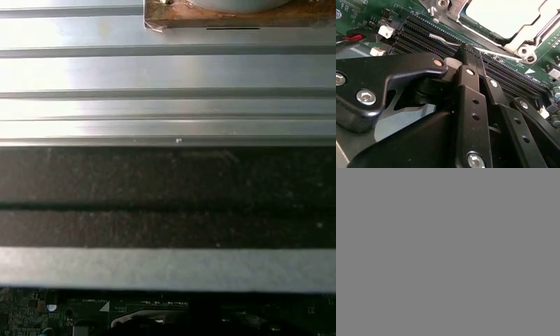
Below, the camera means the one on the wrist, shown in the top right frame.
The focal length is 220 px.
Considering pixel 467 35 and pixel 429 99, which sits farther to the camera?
pixel 467 35

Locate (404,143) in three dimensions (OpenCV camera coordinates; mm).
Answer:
(-13, 19, 68)

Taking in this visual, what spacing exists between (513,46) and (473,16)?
3.8 cm

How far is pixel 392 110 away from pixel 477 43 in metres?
0.088

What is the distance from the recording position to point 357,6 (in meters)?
0.154

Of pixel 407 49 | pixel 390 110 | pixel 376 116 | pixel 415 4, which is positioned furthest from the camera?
pixel 407 49

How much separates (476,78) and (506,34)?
1.89 inches

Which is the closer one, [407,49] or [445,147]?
[445,147]

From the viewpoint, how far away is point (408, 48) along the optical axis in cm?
16.9

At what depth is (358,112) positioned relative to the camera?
68mm

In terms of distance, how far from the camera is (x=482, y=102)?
0.320 feet

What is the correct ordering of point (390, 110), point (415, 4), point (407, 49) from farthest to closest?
point (407, 49), point (415, 4), point (390, 110)

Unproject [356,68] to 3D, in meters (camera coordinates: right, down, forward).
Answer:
(-0.036, -0.006, 0.084)

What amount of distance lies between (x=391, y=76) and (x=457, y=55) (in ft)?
0.229

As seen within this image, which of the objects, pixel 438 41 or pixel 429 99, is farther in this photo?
pixel 438 41

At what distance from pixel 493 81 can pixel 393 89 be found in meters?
0.061

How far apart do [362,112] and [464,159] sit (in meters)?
0.035

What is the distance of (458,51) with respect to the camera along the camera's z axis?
0.152 meters

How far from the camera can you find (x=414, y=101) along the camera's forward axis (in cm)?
11.1

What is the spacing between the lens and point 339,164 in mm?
66

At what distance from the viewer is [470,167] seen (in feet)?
0.206

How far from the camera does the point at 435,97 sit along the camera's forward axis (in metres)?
0.114

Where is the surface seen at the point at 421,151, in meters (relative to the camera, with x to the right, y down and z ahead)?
(-0.008, 0.021, 0.068)
